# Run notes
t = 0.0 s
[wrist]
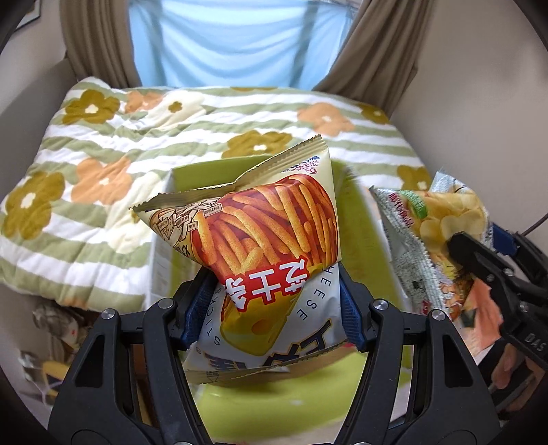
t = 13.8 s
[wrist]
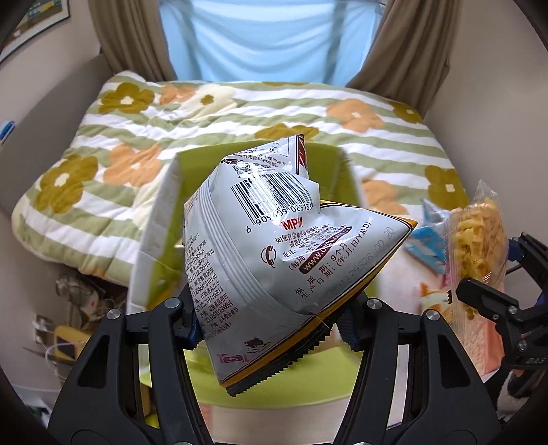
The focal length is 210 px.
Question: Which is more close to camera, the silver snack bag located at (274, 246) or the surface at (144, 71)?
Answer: silver snack bag located at (274, 246)

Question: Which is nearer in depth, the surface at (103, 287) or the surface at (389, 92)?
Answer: surface at (103, 287)

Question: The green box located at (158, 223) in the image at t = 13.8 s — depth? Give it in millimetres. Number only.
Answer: 231

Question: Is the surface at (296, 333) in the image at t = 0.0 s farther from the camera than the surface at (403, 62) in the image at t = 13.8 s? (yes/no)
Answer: no

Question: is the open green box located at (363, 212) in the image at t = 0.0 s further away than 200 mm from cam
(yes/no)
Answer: yes

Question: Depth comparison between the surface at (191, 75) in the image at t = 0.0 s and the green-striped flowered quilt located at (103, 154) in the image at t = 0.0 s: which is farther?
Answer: surface at (191, 75) in the image at t = 0.0 s

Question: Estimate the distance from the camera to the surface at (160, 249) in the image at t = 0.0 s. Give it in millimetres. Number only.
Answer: 195

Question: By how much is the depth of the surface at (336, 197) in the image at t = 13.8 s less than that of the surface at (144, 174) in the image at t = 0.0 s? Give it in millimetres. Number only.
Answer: 288

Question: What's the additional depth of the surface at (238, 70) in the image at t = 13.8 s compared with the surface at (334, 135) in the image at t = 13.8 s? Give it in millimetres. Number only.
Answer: 382

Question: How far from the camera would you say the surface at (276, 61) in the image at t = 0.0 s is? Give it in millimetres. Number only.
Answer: 1099

